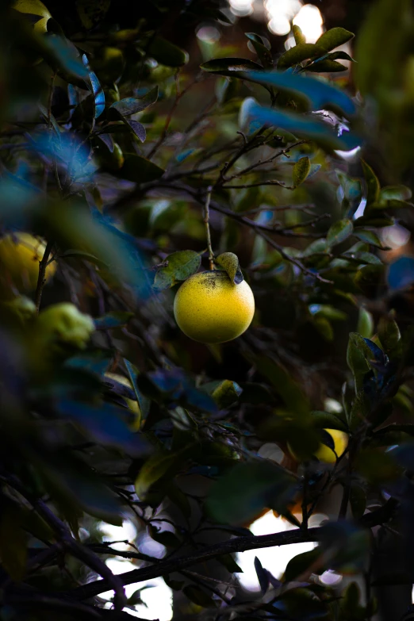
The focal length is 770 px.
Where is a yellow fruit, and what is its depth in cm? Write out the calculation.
Pixel: (213, 307)
Opposite edges: (174, 305), (254, 309)
Span in the image = √((254 - 174)² + (309 - 305)²) = 80 px
Physical span ≈ 8.4 cm
Depth = focal length × physical span / span in the image = 770 × 8.4 / 80 = 80.8 cm
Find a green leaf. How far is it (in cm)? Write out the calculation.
Pixel: (307, 90)
Opposite edges: (247, 71), (355, 108)
Span in the image = √((355 - 247)² + (108 - 71)²) = 114 px
Physical span ≈ 8.1 cm
Depth = focal length × physical span / span in the image = 770 × 8.1 / 114 = 54.7 cm
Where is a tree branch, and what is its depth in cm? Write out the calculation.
Pixel: (227, 548)
Opposite edges: (65, 593), (396, 507)
Span in the image = √((396 - 65)² + (593 - 507)²) = 342 px
Physical span ≈ 31.2 cm
Depth = focal length × physical span / span in the image = 770 × 31.2 / 342 = 70.2 cm
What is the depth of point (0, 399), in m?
0.505
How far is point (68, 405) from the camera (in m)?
0.526
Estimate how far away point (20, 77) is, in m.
0.531
